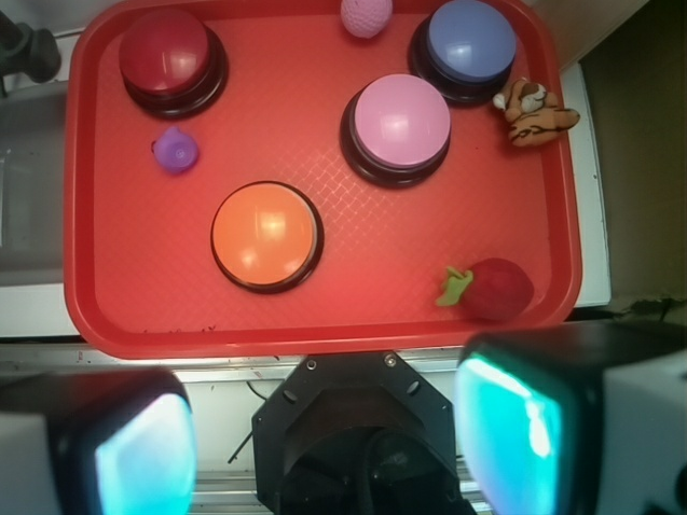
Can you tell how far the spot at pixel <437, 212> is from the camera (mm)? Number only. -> 291
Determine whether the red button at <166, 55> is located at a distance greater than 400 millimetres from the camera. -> No
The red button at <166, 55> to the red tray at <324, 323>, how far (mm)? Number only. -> 236
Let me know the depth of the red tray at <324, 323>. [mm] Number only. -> 278
